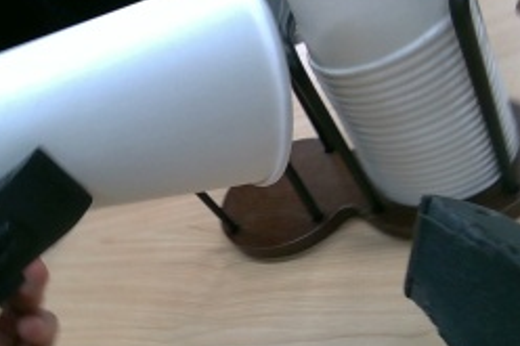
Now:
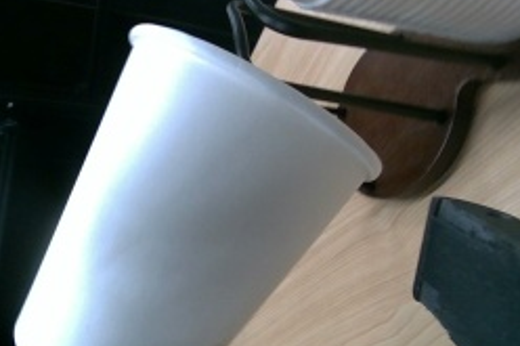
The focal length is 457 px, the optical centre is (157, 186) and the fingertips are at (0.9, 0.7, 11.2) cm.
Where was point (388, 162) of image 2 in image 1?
[259, 222]
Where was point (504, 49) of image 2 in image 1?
[387, 203]
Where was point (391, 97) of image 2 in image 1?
[303, 179]
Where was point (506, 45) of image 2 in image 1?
[390, 201]
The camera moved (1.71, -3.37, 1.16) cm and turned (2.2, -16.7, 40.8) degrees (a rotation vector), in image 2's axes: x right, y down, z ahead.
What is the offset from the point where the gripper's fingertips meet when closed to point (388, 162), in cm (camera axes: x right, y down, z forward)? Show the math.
Match in image 1: (259, 222)
Lens distortion: small
Without the rotation = (259, 222) rotated by (-2.2, 16.7, -40.8) degrees = (406, 110)
Parallax in y = 110 - 162 = -52 px
Pixels from centre = 110 - 186 = -76 px
Depth = (focal length · move down - pixels from centre · move ahead) / parallax = (457 · (-3.37) - (-76) · 1.16) / (-52) = (-1540.09 - (-88.16)) / (-52) = -1451.93 / (-52) = 27.9 cm
Right of the camera = (x - centre x) · depth / focal length = (388 - 157) · 27.9 / 457 = 14.1 cm
Down from the camera = (y - centre y) · depth / focal length = (162 - 186) · 27.9 / 457 = -1.5 cm
Offset = (right, down, depth) - fingertips = (14.1, -1.5, 27.9) - (0.9, 0.7, 11.2) = (13.2, -2.2, 16.7) cm
Between the fingers? no
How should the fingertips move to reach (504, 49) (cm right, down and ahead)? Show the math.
Match in image 1: (387, 203)
Lens distortion: small
Without the rotation = (387, 203) rotated by (-2.2, 16.7, -40.8) degrees = (522, -14)
Parallax in y = -14 - 49 = -63 px
Pixels from centre = -14 - 186 = -200 px
Depth = (focal length · move down - pixels from centre · move ahead) / parallax = (457 · (-3.37) - (-200) · 1.16) / (-63) = (-1540.09 - (-232)) / (-63) = -1308.09 / (-63) = 20.8 cm
Right of the camera = (x - centre x) · depth / focal length = (504 - 157) · 20.8 / 457 = 15.8 cm
Down from the camera = (y - centre y) · depth / focal length = (49 - 186) · 20.8 / 457 = -6.2 cm
Offset = (right, down, depth) - fingertips = (15.8, -6.2, 20.8) - (0.9, 0.7, 11.2) = (14.9, -6.9, 9.6) cm
Between the fingers? no
